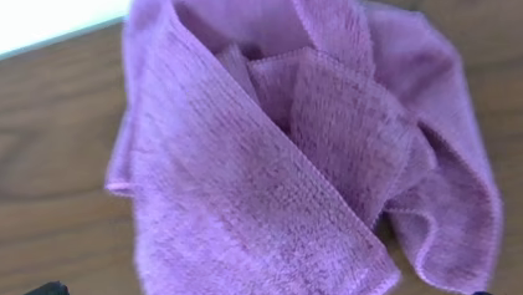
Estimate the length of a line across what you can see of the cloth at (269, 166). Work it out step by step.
Physical span ≈ 17.8 cm
Endpoints: (134, 213), (468, 99)
Span in pixels = √((468 − 134)² + (213 − 99)²) = 353 px
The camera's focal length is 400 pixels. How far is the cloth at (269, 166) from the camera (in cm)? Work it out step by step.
Depth = focal length × physical span ÷ span in pixels = 400 × 17.8 ÷ 353 = 20.2 cm
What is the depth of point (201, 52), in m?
0.188
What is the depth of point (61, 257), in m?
0.236
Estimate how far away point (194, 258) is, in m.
0.186
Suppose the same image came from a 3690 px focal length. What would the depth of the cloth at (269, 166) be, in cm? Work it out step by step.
Depth = focal length × physical span ÷ span in pixels = 3690 × 17.8 ÷ 353 = 186.1 cm
